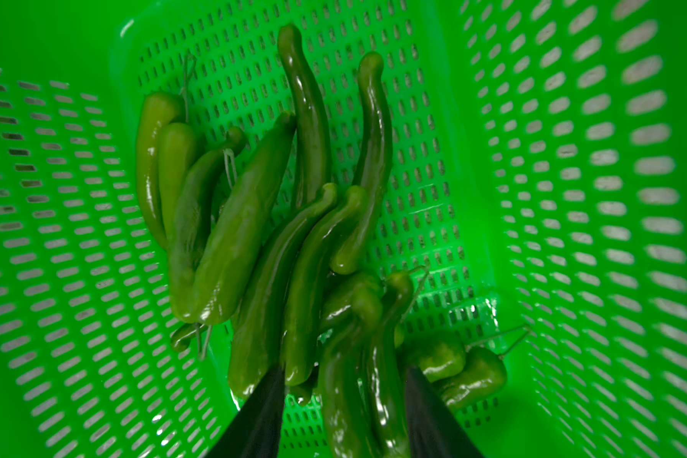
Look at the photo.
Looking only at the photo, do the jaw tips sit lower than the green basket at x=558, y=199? Yes
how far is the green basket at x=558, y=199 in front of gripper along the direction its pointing 2.9 centimetres
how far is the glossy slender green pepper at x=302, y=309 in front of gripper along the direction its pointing 3.4 centimetres
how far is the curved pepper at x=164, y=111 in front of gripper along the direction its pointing 9.2 centimetres
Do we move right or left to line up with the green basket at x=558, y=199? Right
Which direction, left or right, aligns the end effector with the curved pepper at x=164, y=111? Left
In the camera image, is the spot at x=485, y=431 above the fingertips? No
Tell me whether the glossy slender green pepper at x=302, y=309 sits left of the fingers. Yes
